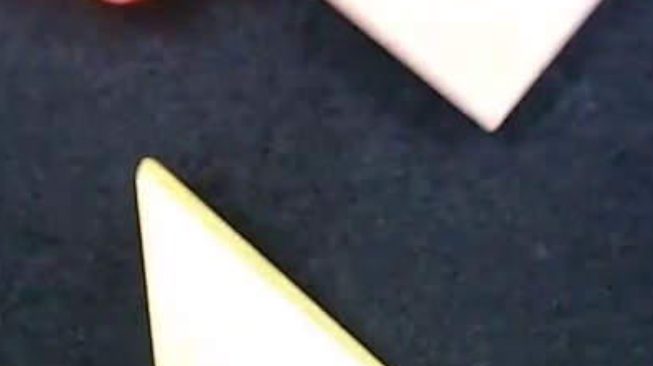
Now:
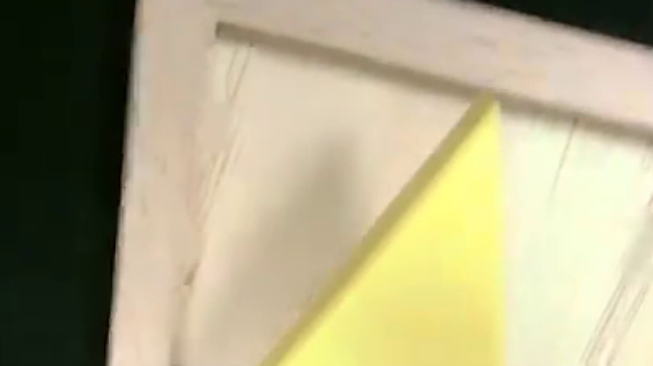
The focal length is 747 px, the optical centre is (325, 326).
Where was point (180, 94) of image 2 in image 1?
out of view
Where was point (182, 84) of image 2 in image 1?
out of view
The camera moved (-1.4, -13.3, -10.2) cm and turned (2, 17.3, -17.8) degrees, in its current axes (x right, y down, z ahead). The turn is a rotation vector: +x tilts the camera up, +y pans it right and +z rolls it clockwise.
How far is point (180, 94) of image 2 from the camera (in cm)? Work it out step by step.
Same point in image 1: out of view, so can't triangulate
Depth by eye ≈ 11.4 cm
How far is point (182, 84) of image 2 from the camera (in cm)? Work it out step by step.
Same point in image 1: out of view, so can't triangulate
Depth by eye ≈ 11.4 cm
